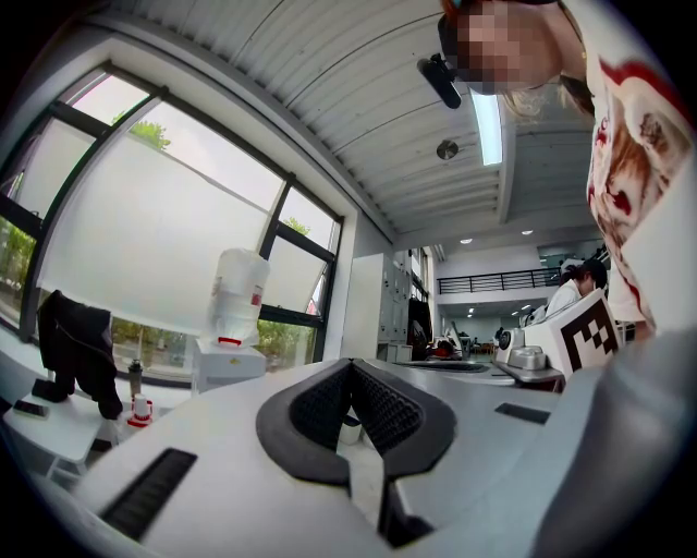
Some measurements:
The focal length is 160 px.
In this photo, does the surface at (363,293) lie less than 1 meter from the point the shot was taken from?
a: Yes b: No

b

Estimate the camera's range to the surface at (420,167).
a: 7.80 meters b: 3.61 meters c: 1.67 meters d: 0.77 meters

c

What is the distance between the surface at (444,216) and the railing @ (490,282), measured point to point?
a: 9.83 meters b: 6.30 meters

b

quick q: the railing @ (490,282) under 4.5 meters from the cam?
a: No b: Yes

a

